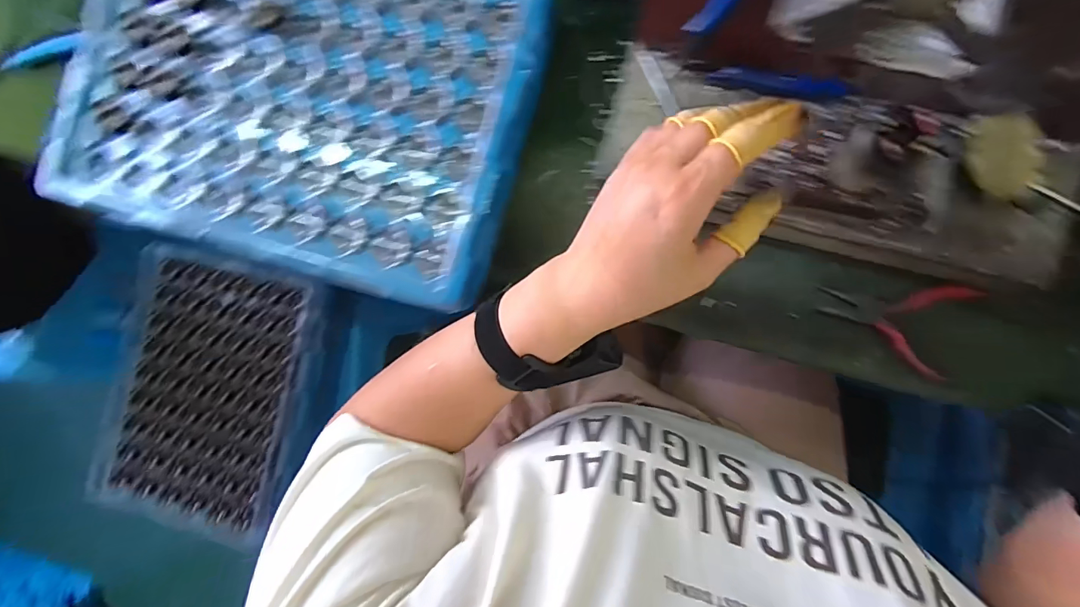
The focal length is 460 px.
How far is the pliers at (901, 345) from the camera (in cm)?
33.4
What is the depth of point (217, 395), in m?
0.63
